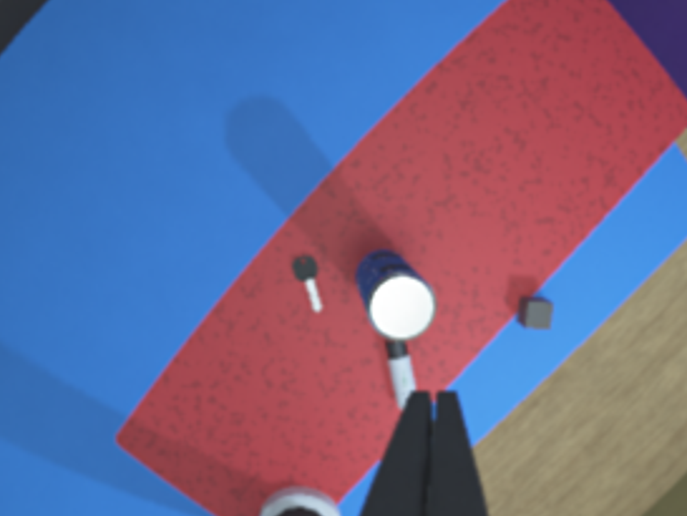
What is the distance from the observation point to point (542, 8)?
0.543 meters

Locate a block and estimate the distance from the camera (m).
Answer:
(534, 313), 0.560 m

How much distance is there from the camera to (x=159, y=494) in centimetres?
59.8

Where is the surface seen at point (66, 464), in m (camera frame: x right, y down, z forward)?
(-0.312, 0.210, 0.588)

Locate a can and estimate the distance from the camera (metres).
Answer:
(393,295), 0.441 metres

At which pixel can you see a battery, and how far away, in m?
(401,368), 0.568 m

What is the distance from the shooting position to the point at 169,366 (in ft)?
1.895

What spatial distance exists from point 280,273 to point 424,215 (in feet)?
0.480

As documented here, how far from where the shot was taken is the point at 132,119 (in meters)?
0.542

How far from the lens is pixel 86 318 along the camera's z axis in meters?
0.567

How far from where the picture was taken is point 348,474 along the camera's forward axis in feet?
1.983

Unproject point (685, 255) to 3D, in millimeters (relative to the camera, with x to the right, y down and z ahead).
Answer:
(890, -24, 1397)

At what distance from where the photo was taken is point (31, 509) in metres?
0.594

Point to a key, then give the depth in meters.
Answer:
[308,275], 0.568 meters

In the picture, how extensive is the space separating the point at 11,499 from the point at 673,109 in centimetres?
85.6

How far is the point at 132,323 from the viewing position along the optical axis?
1.871 feet
